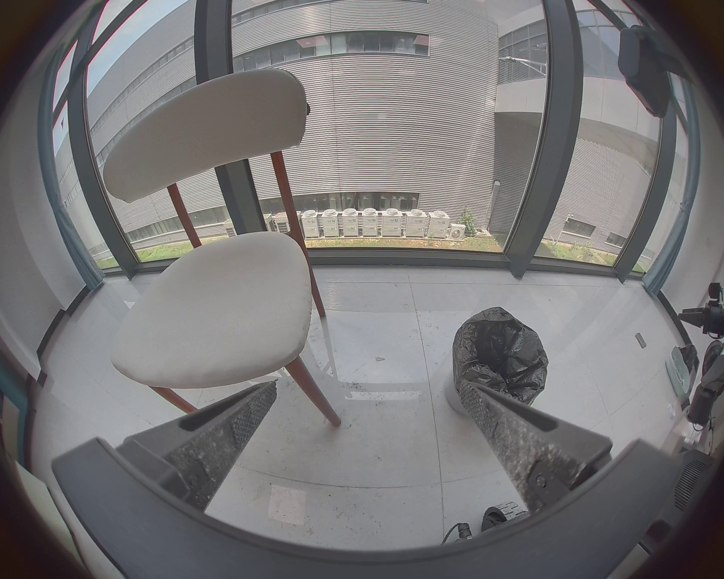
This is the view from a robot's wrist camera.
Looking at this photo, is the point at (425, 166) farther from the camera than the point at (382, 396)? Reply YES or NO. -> YES
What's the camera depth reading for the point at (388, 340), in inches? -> 27.6 in
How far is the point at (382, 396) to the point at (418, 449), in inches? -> 7.4 in
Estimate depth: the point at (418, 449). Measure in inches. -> 17.1 in
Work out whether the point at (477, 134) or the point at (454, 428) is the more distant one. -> the point at (477, 134)
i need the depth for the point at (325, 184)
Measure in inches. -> 31.9 in
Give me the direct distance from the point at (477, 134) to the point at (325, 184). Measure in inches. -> 28.1 in
